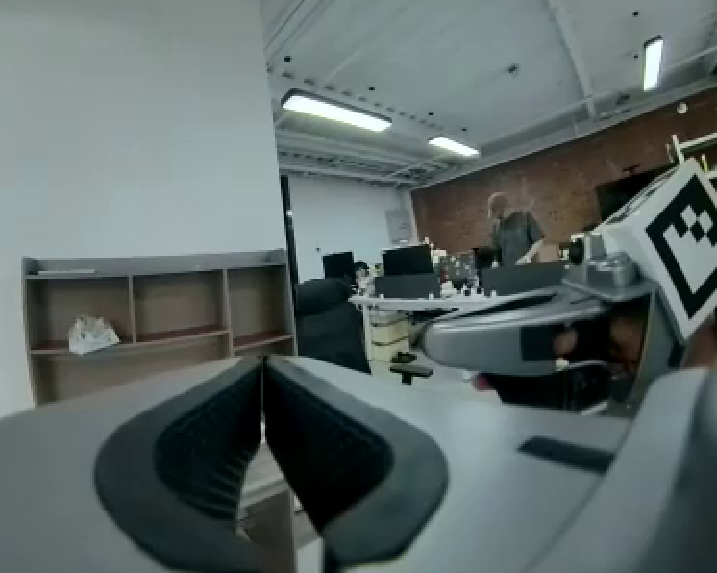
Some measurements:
For the spot at pixel (x=508, y=89) and the spot at pixel (x=396, y=170), which is farther from the camera?
Of the spot at pixel (x=508, y=89) and the spot at pixel (x=396, y=170), the more remote from the camera is the spot at pixel (x=396, y=170).

Depth of the spot at pixel (x=485, y=297) from the viewer?
The range from the camera to the spot at pixel (x=485, y=297) is 2.52 m.

Find how much deeper the spot at pixel (x=300, y=83) is than the spot at pixel (x=158, y=20) in this image.
How much farther the spot at pixel (x=300, y=83) is than the spot at pixel (x=158, y=20) from the camera: 1.44 m.

Give me the direct distance from the spot at pixel (x=177, y=210) to the spot at pixel (x=396, y=170).
Measured point to point, the spot at pixel (x=177, y=210) and the spot at pixel (x=396, y=170) are 4.26 m apart.

How far back from the lens is the spot at pixel (x=177, y=210)?
Looking through the camera, the spot at pixel (x=177, y=210) is about 0.86 m away.

Please compute the straight-line distance between the spot at pixel (x=408, y=16) and the spot at pixel (x=300, y=83).
Going straight from the spot at pixel (x=408, y=16) to the spot at pixel (x=300, y=83) covers 1.09 m.

